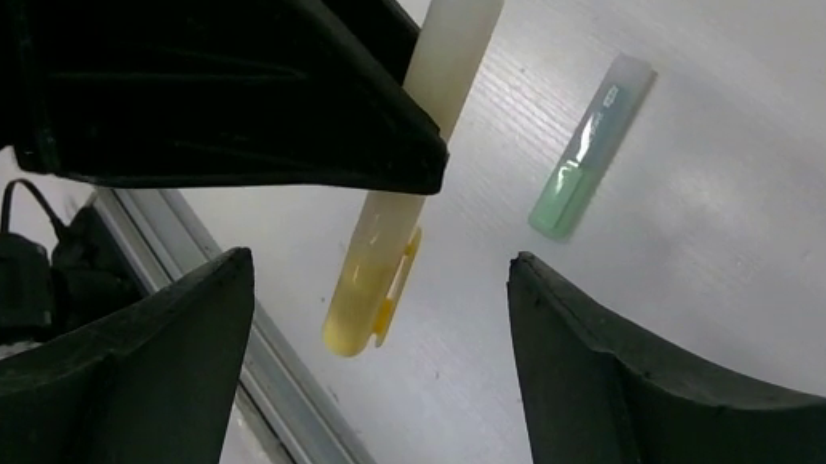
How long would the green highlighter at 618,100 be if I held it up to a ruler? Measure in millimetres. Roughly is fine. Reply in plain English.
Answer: close to 118 millimeters
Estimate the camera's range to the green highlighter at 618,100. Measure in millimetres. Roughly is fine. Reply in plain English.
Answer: I'd estimate 374 millimeters.
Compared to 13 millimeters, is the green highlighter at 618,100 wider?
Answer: yes
